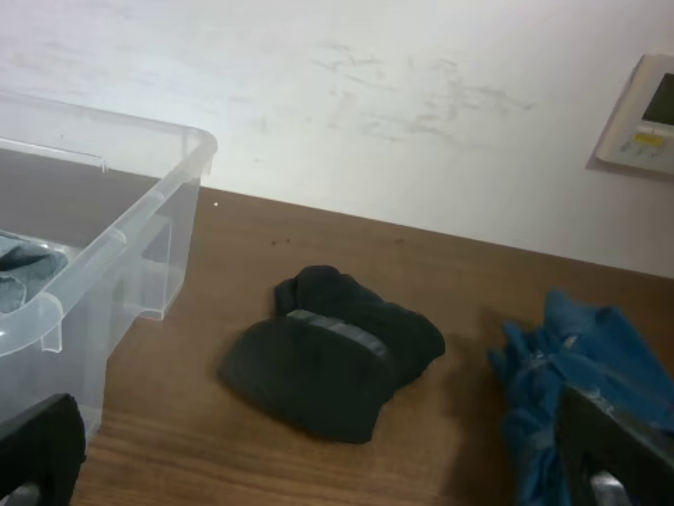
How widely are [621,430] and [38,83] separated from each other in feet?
2.262

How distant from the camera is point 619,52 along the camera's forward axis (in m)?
0.557

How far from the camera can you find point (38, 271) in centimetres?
35.6

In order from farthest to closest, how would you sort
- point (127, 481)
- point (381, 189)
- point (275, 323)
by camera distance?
point (381, 189) → point (275, 323) → point (127, 481)

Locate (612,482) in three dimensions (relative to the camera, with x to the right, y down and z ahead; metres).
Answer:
(0.045, 0.038, 0.078)

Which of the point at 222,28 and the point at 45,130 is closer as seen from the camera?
the point at 45,130

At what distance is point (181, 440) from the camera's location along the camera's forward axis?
27.3cm

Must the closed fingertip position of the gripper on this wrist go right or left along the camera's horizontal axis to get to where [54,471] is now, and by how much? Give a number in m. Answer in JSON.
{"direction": "left", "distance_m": 0.043}

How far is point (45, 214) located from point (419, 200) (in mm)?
452

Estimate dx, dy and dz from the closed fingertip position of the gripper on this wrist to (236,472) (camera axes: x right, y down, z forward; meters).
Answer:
(-0.051, 0.095, 0.169)

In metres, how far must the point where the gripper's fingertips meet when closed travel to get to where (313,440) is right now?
0.221

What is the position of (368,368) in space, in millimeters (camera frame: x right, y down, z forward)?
(20, 76, 301)

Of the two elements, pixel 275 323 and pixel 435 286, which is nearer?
pixel 275 323

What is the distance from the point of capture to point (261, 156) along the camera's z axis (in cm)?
60.6

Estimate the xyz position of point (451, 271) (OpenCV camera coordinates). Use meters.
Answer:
(0.137, 0.023, 0.563)

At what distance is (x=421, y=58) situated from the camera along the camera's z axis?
55.3 centimetres

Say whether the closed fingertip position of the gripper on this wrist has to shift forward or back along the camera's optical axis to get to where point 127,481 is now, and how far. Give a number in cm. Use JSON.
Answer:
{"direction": "forward", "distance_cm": 14.7}

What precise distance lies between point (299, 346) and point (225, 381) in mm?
63

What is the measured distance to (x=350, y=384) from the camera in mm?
290

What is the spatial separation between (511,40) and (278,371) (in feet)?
1.562

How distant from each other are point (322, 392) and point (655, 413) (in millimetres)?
215

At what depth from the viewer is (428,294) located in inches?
19.76

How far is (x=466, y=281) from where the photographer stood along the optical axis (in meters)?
0.549

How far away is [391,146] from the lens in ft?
1.976

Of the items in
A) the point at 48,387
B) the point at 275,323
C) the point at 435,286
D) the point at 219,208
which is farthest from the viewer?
the point at 219,208

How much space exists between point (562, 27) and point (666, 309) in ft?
1.217

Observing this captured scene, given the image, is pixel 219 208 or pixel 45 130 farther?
pixel 219 208
